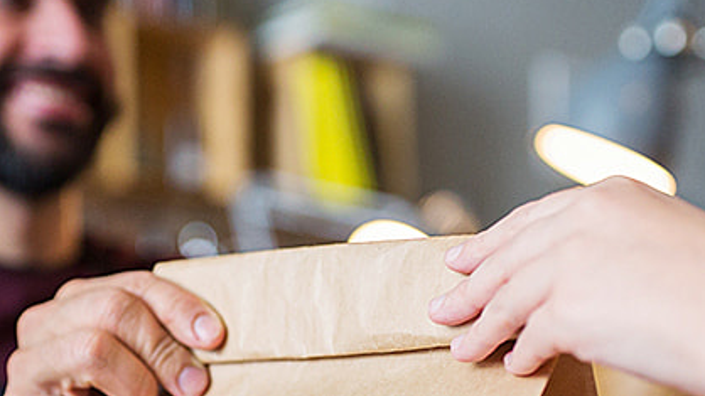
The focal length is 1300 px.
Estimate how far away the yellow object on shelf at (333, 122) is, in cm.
307.6
